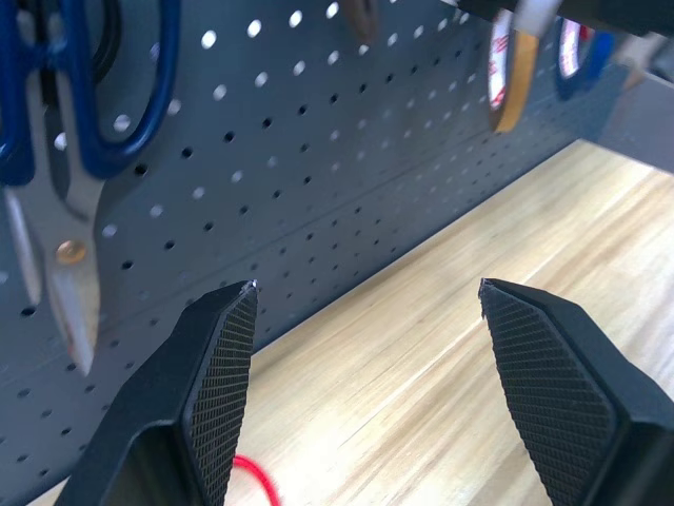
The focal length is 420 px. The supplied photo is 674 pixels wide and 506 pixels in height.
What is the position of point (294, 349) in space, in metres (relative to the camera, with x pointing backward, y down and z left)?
(-0.323, 0.074, 0.033)

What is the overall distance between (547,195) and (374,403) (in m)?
0.32

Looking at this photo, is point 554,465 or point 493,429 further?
point 493,429

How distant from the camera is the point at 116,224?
7.79 inches

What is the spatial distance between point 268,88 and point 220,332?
169mm

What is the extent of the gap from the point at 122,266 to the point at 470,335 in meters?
0.25

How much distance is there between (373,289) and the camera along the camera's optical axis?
0.36 meters

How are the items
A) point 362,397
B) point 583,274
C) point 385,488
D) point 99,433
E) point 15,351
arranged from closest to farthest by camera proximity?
point 99,433 → point 15,351 → point 385,488 → point 362,397 → point 583,274

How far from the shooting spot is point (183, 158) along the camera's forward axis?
0.668 ft

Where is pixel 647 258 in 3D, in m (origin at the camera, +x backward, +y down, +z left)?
(-0.389, 0.005, -0.295)

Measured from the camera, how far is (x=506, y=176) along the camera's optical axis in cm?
51.5

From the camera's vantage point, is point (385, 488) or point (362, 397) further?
point (362, 397)

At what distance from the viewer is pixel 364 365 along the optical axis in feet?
1.03

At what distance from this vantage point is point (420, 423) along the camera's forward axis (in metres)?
0.28

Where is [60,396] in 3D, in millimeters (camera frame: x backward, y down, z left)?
(-246, 86, 165)

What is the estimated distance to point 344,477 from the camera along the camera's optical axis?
25.6cm

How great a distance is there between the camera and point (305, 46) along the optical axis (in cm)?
21.2

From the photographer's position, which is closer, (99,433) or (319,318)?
(99,433)

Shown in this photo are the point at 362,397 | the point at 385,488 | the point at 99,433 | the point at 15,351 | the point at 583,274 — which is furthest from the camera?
the point at 583,274

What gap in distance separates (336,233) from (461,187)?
0.598 ft

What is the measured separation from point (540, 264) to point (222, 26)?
13.21 inches

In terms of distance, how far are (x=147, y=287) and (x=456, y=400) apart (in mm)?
218

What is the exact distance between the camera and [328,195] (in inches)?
12.05
